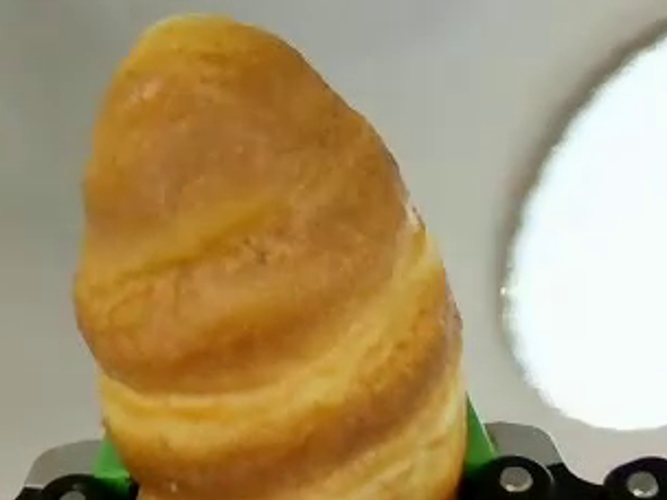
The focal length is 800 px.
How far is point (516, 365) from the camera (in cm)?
36.0
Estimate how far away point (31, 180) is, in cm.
29.7
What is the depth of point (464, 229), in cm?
32.8
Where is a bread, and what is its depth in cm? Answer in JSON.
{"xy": [266, 305], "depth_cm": 9.3}
